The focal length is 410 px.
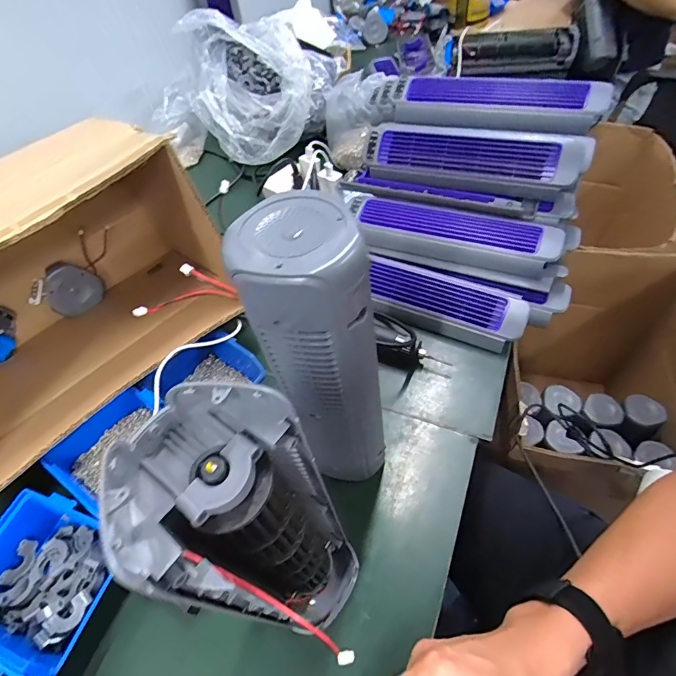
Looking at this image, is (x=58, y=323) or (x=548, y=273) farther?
(x=58, y=323)

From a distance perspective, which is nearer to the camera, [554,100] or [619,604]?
[619,604]

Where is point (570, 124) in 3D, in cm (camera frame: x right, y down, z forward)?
(32.1, -29.5, 56.8)

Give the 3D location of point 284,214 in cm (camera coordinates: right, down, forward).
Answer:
(-3.1, -7.2, 24.1)

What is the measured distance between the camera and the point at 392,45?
1.247 m

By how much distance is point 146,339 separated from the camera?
0.549 metres

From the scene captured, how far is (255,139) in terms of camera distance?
0.827 m

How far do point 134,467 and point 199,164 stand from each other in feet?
3.013

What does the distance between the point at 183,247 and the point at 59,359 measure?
0.860 feet

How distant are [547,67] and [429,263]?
2.705 ft

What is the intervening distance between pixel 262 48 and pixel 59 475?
0.671 meters

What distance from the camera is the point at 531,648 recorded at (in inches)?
11.05

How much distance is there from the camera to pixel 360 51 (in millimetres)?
1177

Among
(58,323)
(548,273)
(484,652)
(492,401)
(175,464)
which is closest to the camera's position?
(175,464)

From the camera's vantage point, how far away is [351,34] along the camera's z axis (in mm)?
1164

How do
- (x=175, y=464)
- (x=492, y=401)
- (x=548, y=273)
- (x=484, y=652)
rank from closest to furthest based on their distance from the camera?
(x=175, y=464) < (x=484, y=652) < (x=492, y=401) < (x=548, y=273)

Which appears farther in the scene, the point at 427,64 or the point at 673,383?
the point at 673,383

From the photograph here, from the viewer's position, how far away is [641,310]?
109.5 cm

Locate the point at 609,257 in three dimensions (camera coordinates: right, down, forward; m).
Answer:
(0.623, -0.184, 0.944)

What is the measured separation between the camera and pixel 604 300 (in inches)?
41.99

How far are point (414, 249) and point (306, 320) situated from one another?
0.400m

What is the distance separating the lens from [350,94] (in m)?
0.747

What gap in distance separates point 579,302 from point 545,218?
0.604 meters
